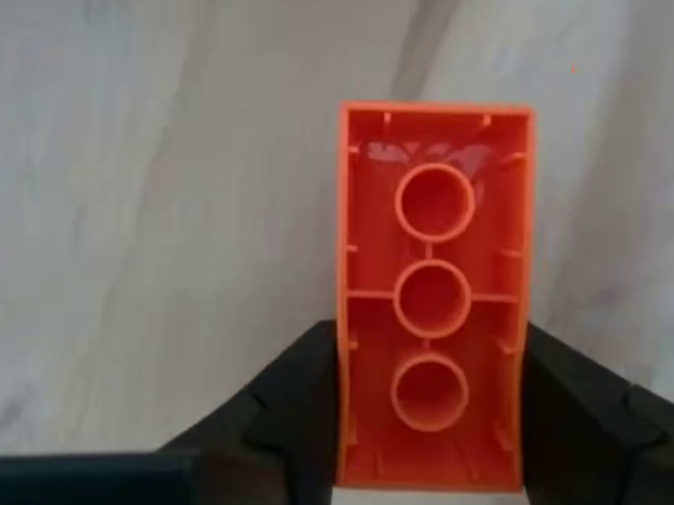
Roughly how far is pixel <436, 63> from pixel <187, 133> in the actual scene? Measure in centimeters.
5.8 centimeters
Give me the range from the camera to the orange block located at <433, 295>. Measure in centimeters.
9.2 centimeters
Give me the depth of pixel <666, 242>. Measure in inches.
4.7 inches
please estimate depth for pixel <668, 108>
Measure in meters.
0.120 meters
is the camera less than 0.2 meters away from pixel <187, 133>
yes
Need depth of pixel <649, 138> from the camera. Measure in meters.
0.120 meters
